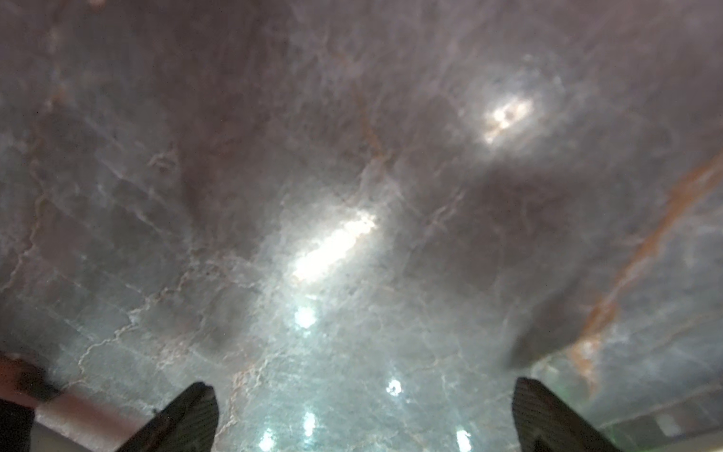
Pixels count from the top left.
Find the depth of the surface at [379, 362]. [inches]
Looks like 4.2 inches.
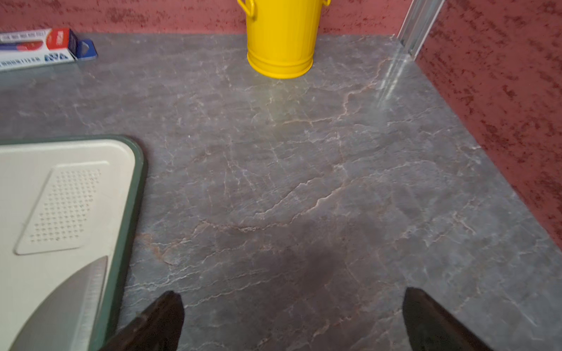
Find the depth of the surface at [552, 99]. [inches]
Looks like 9.6 inches.
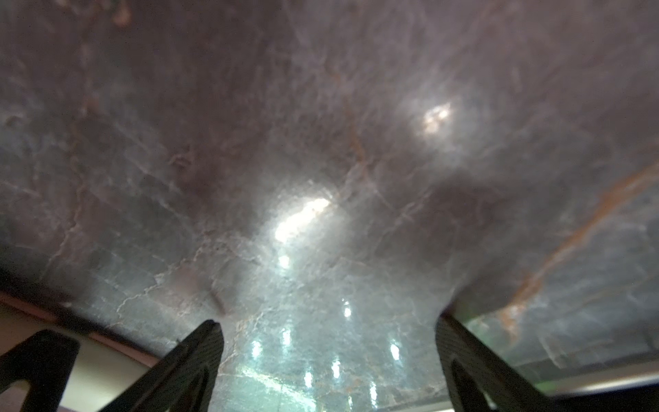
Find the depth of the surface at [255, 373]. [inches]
Looks like 5.4 inches.
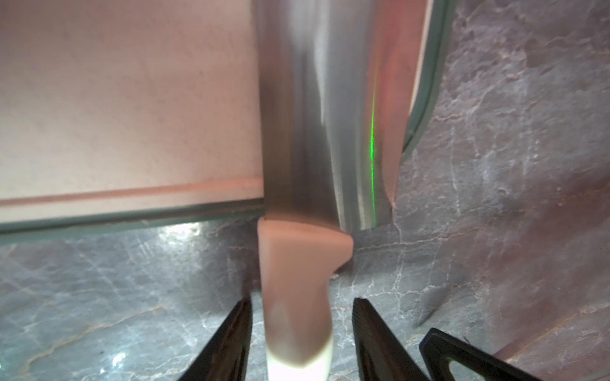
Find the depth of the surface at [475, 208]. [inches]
Looks like 4.1 inches.
